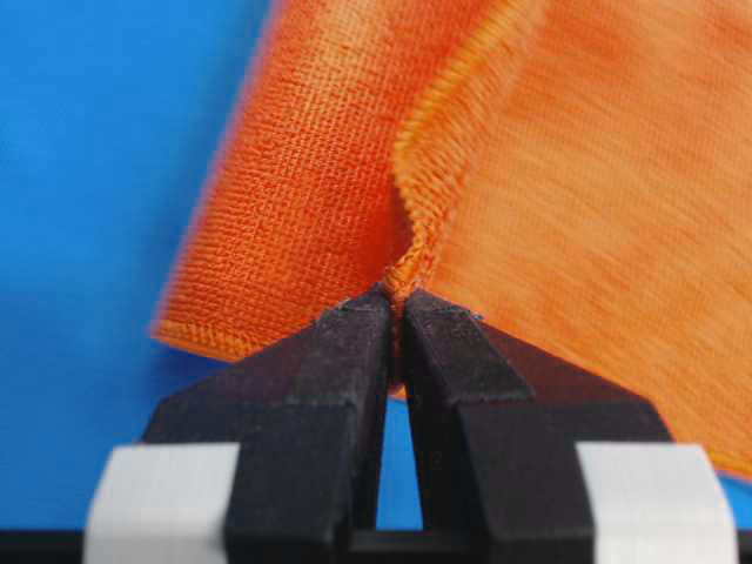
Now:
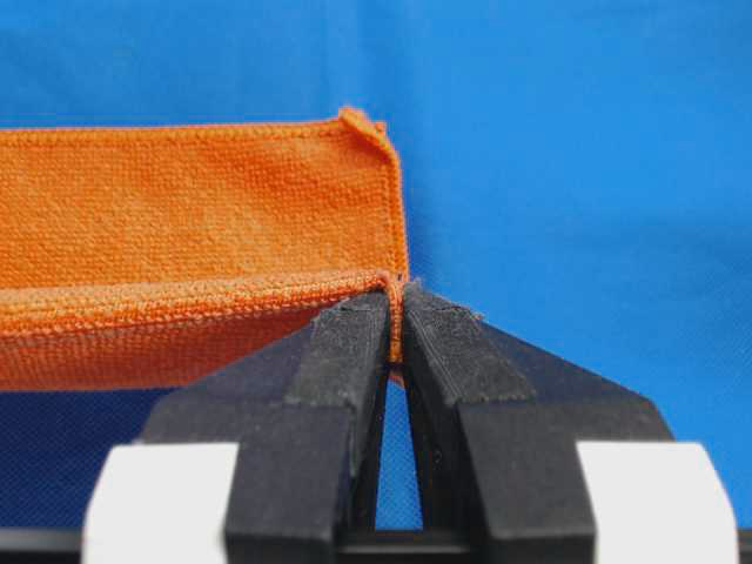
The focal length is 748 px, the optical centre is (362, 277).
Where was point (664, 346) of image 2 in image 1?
out of view
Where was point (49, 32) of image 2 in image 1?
out of view
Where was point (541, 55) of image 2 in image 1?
out of view
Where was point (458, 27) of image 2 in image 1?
out of view
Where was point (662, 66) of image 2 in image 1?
out of view
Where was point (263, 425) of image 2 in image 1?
on the gripper
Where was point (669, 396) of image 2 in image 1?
out of view
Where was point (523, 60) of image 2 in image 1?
out of view
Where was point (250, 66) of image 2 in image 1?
out of view
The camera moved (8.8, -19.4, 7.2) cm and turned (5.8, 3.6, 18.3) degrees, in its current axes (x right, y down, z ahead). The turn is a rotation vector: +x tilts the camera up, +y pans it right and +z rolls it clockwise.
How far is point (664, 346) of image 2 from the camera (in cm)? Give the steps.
In image 1: out of view, so can't triangulate
Estimated depth ≈ 23.9 cm
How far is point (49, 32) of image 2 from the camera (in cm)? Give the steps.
In image 1: out of view, so can't triangulate
Estimated depth ≈ 25.8 cm
